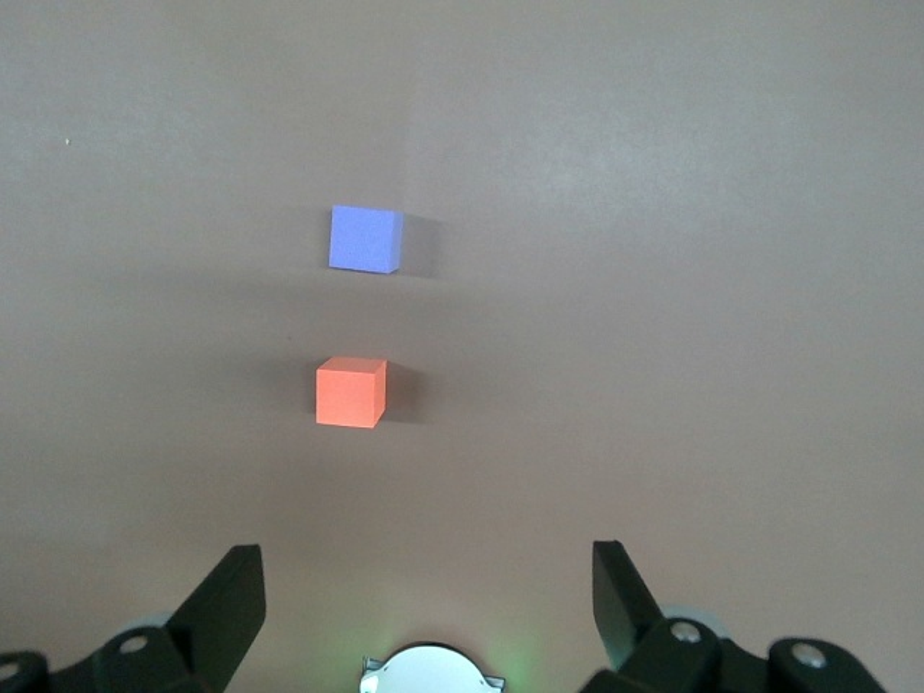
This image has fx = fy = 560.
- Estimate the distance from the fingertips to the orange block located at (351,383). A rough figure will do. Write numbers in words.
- Four hundred thirty-five millimetres
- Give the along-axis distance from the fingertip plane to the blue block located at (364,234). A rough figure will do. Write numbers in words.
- Four hundred one millimetres
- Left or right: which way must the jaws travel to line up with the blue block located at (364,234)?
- Left
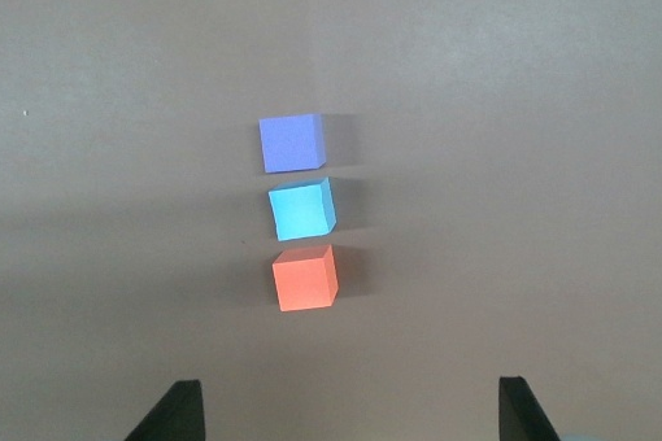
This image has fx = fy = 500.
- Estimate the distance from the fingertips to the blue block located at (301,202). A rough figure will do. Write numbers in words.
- Four hundred twenty-three millimetres
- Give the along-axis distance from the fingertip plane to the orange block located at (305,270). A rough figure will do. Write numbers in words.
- Four hundred twenty-four millimetres
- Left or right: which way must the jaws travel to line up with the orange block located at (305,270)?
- Left
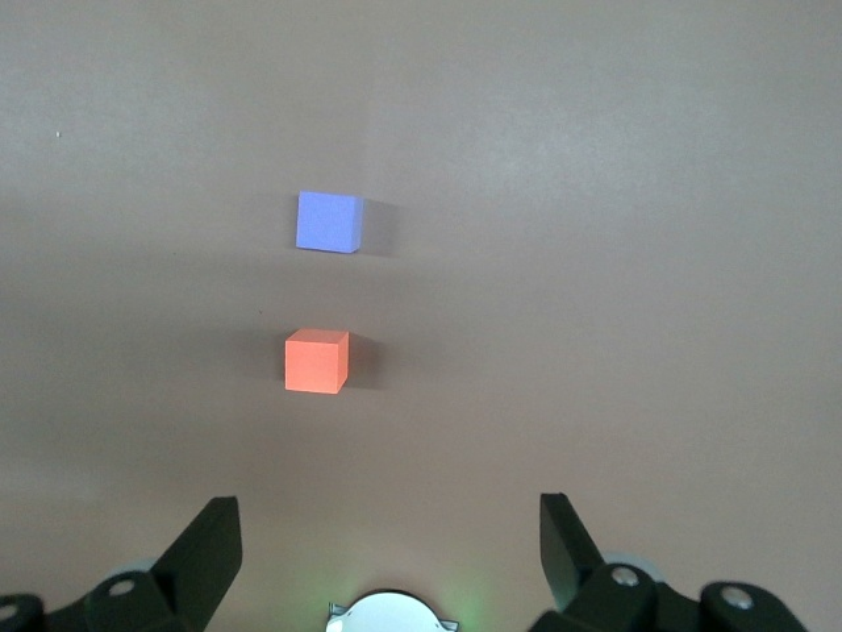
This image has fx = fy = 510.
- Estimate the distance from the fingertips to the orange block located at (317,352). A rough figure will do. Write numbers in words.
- Four hundred thirty-seven millimetres
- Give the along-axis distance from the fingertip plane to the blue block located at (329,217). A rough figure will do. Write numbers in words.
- Four hundred three millimetres
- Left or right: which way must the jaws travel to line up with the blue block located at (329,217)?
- Left
